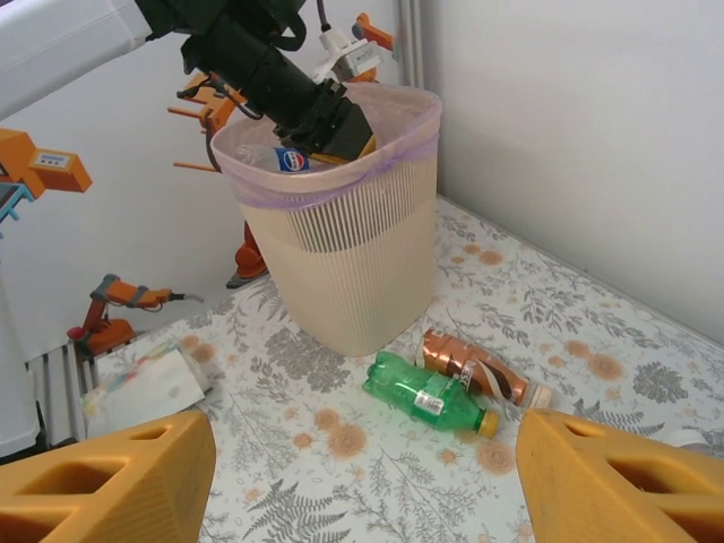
**Question:** If the gripper moves right, does it get farther from the green bottle?
**Answer:** no

**Question:** with the bin near 345,232 as reference, is the green bottle up or down in the image
**Answer:** down

**Question:** To keep away from the bin near 345,232, should the gripper head left or head right?
**Answer:** right

